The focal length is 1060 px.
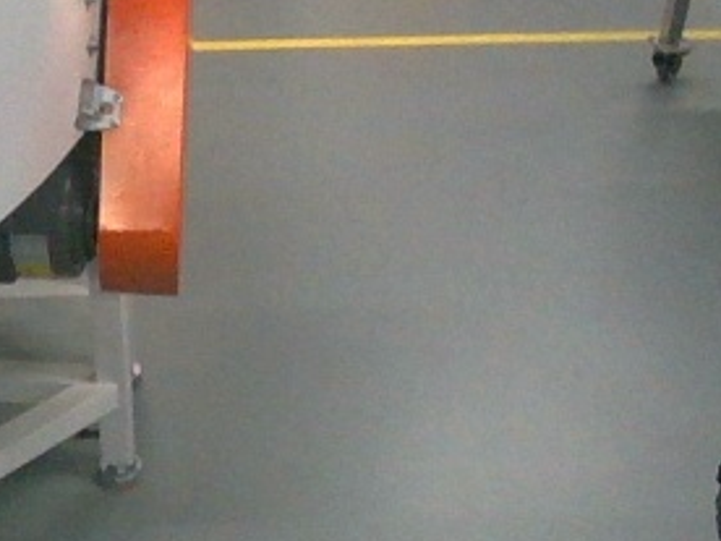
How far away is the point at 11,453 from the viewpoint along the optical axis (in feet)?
4.19

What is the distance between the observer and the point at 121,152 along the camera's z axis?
1043 mm

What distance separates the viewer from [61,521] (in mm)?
1396

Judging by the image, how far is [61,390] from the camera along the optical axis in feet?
4.52

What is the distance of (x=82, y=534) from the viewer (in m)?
1.38

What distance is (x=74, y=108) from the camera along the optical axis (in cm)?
98.5

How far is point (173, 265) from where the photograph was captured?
107.2cm
